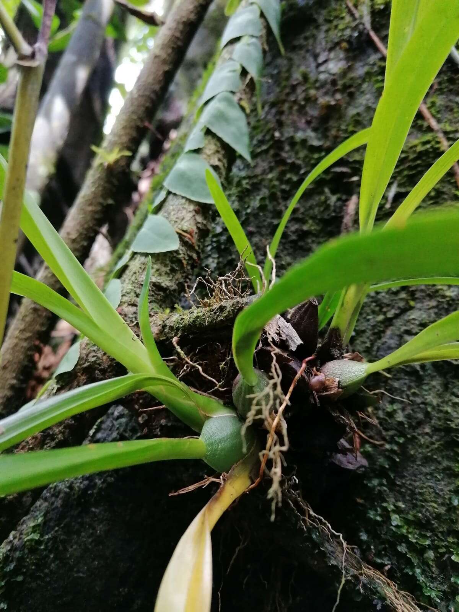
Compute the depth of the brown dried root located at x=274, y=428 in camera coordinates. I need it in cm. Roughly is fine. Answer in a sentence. Relative to the camera, the brown dried root located at x=274, y=428 sits at a depth of 18 centimeters.
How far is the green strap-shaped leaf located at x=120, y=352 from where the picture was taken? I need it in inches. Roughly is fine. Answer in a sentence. The camera is separated from the green strap-shaped leaf located at x=120, y=352 by 8 inches.
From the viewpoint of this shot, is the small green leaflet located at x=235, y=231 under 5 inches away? no
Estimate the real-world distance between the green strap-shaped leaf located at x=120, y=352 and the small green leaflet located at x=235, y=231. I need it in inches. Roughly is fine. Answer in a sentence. The green strap-shaped leaf located at x=120, y=352 and the small green leaflet located at x=235, y=231 are 4 inches apart.
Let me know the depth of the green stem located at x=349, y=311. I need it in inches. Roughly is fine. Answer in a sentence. From the viewpoint of this photo, the green stem located at x=349, y=311 is 9 inches away.
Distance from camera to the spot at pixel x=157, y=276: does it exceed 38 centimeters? no
